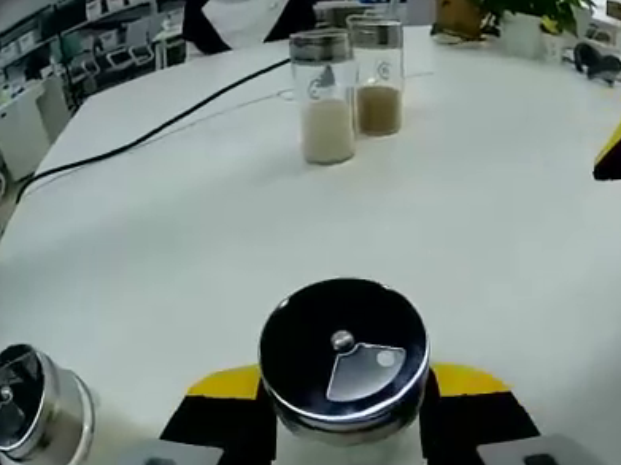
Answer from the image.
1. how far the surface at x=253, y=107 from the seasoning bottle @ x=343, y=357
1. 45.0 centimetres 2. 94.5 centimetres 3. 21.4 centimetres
1
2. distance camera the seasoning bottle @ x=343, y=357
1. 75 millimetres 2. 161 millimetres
1
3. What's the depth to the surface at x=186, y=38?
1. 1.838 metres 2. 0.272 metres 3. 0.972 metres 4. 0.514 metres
3
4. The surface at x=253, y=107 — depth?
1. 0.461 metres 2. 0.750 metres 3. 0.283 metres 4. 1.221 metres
1
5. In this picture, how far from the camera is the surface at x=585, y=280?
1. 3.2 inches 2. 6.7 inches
2
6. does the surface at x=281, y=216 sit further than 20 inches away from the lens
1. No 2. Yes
1
